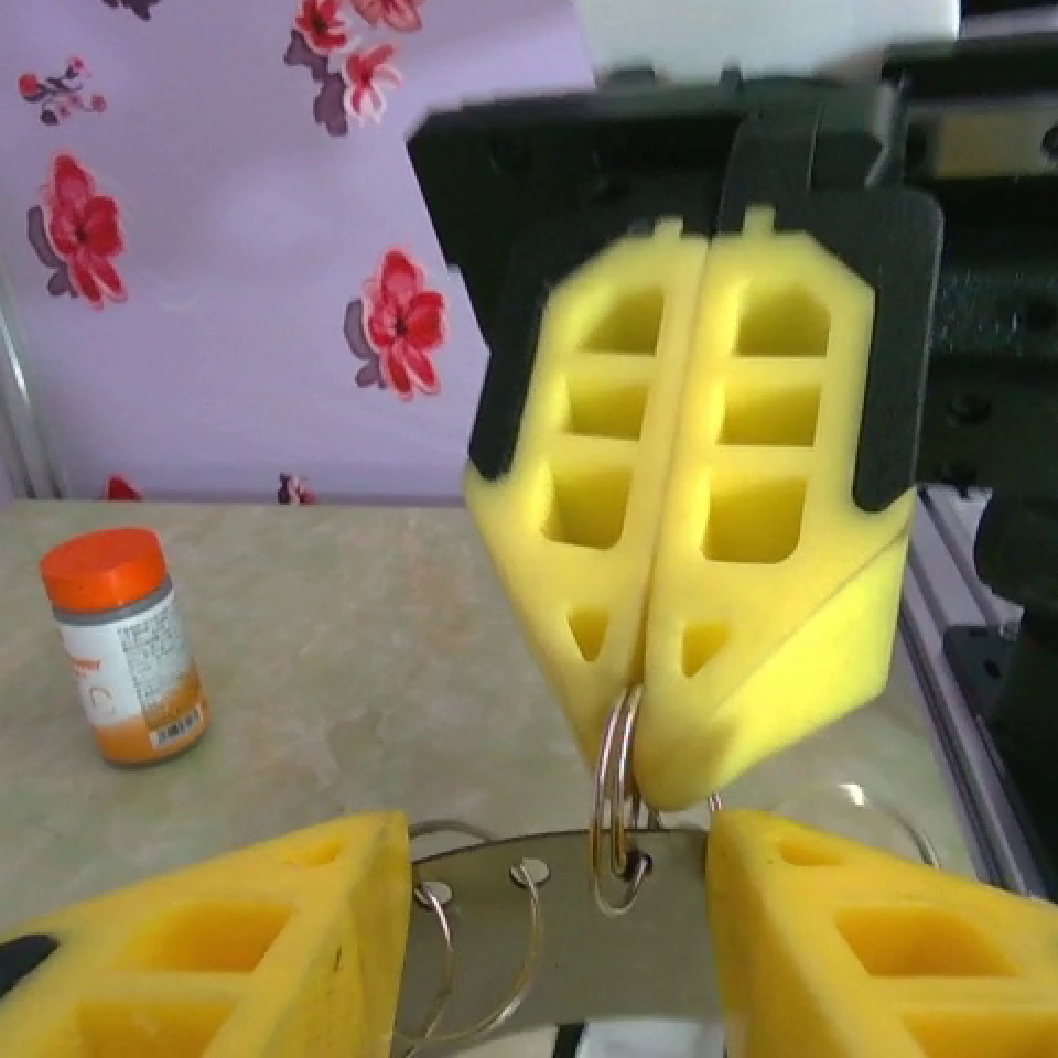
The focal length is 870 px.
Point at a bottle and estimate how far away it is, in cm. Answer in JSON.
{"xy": [109, 578], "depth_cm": 38.4}
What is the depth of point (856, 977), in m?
0.06
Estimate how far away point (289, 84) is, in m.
0.63
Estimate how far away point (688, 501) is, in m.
0.10
